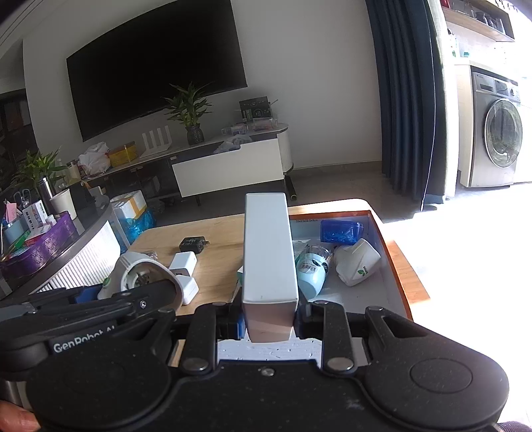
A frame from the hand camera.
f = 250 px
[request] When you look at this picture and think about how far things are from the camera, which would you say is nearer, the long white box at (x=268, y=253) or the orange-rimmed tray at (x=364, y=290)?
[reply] the long white box
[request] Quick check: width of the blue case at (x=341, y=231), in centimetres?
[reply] roughly 3.7 cm
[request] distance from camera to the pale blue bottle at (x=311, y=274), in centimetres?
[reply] roughly 31.0 cm
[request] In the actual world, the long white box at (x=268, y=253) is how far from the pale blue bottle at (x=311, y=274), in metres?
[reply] roughly 0.214 m
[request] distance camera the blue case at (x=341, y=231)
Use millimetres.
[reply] roughly 347 mm
